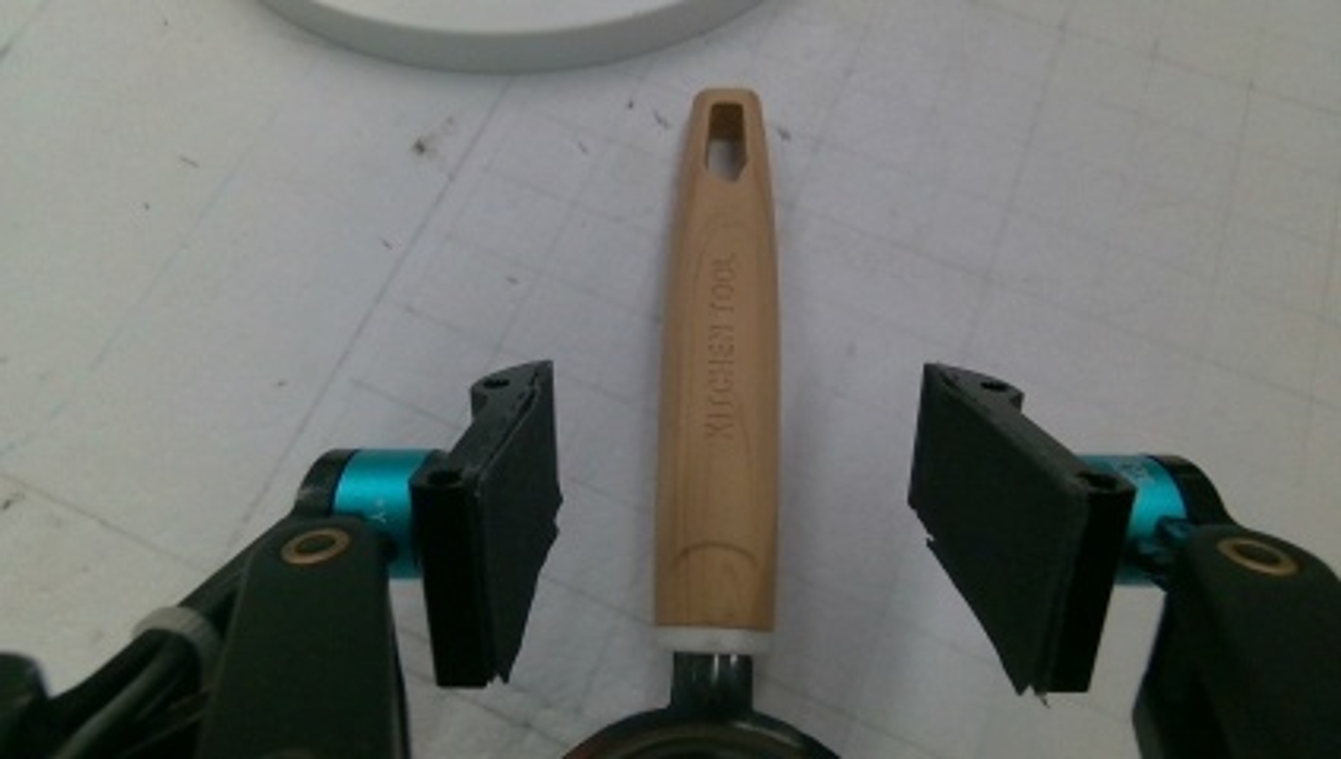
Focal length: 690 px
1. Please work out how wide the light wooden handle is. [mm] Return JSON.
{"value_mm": 22}
